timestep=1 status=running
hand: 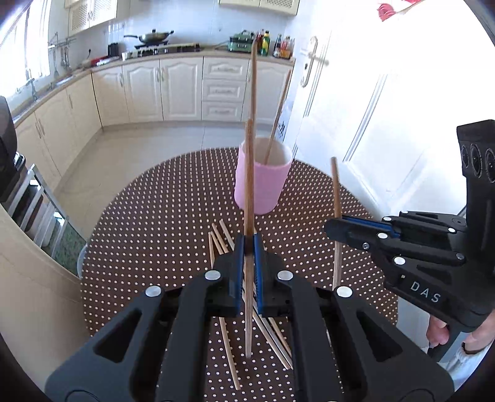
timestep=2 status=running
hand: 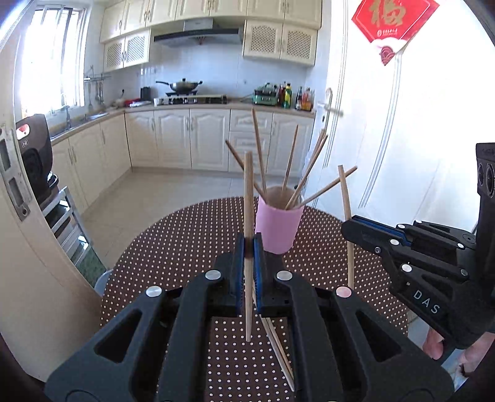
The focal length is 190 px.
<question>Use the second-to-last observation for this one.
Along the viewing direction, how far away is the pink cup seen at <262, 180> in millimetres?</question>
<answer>283 millimeters</answer>
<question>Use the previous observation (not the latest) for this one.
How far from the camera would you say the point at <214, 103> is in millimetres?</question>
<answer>1628 millimeters</answer>
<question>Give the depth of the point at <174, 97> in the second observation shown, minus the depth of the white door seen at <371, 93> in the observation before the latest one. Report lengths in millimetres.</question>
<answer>1281 millimeters</answer>
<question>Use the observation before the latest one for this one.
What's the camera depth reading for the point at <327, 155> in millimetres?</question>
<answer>659 millimeters</answer>
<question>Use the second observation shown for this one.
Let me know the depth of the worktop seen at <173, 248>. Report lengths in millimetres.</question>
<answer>328 millimeters</answer>
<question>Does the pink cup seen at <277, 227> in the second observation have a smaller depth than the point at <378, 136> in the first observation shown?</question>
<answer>yep</answer>
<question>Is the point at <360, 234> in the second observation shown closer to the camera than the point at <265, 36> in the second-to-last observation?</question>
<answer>yep</answer>
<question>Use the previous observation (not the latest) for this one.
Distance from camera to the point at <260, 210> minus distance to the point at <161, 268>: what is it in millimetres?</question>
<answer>90 millimeters</answer>
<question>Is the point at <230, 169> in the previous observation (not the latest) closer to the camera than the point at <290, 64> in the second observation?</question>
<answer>yep</answer>
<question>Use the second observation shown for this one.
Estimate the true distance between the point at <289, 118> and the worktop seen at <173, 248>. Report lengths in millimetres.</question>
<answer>1584 millimeters</answer>
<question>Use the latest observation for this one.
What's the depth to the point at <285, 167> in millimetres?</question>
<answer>1889 millimeters</answer>
